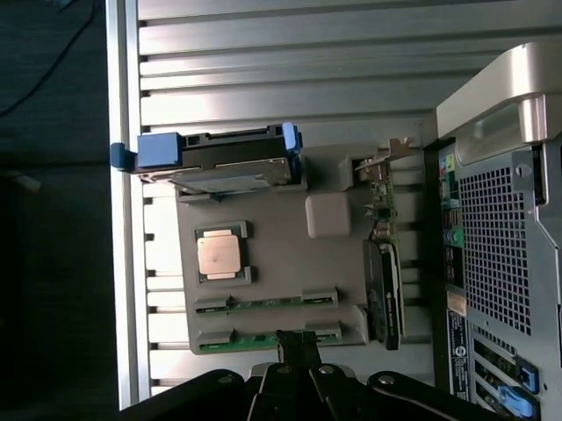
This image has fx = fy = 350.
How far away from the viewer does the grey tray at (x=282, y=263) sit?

That's 36.2 cm.

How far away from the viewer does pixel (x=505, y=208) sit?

That's 24.2 cm.

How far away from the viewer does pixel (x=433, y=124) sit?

That's 31.8 cm.

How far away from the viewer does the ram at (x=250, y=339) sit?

That's 35.0 cm.

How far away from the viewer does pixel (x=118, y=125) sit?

That's 38.4 cm.

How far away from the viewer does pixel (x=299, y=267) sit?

That's 36.0 cm.

